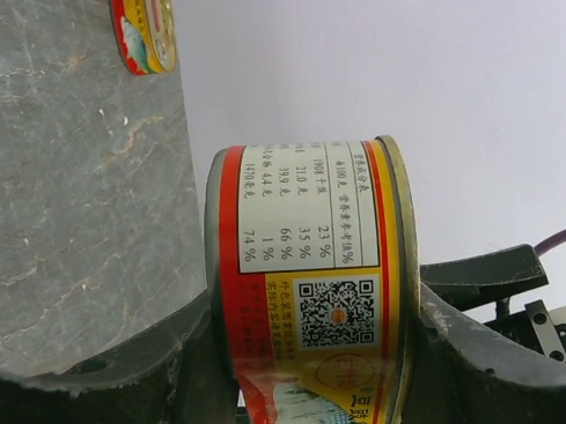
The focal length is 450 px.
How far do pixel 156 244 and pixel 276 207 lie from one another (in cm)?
50.8

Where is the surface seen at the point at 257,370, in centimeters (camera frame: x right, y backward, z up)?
(-0.4, -7.1, -2.5)

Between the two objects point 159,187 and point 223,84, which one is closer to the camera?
point 159,187

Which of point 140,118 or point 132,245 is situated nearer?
point 132,245

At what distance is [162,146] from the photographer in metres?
0.63

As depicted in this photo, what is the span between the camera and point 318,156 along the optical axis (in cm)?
11.5

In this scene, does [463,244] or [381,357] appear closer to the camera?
[381,357]

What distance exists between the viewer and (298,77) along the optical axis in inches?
28.78

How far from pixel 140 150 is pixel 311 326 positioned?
0.51 m

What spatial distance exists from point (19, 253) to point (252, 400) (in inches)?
14.84

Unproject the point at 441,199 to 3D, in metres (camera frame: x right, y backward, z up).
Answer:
(0.254, -0.705, 0.021)

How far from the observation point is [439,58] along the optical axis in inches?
26.98

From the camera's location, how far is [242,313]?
4.03 inches

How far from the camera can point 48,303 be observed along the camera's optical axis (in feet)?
1.28

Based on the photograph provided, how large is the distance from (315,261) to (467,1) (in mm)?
716

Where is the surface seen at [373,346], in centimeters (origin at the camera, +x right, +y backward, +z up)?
(1.7, -8.2, -2.5)

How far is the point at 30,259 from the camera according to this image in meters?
0.38

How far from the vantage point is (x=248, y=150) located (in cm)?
12.2

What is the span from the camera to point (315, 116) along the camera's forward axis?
0.73m

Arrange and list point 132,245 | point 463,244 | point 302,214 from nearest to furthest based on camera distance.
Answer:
point 302,214, point 132,245, point 463,244

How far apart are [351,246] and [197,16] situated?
74.4 centimetres

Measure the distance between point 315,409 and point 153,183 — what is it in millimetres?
515

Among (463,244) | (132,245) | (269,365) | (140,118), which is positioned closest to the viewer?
(269,365)
